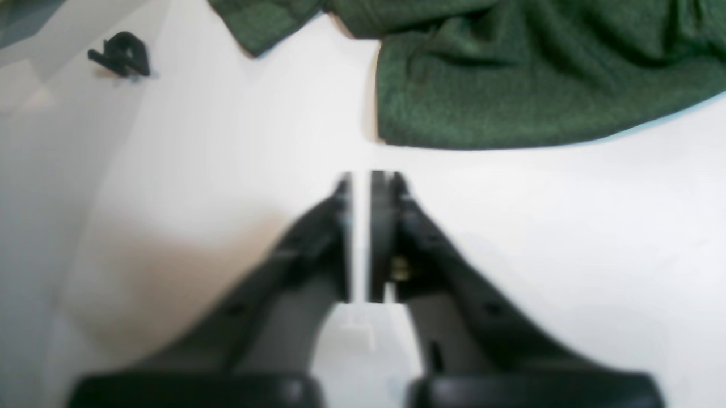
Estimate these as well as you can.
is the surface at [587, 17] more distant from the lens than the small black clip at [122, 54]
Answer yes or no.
no

